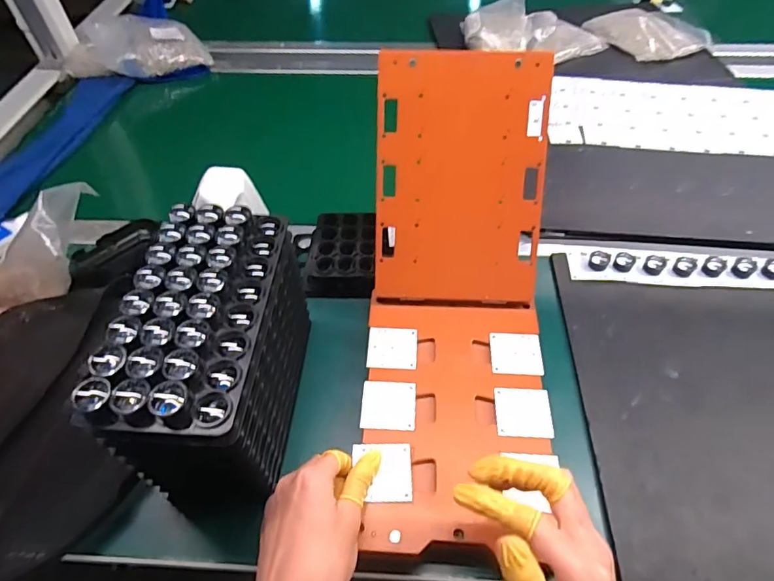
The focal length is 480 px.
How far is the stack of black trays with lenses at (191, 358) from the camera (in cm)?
39.8
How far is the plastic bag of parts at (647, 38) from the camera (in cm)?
89.6
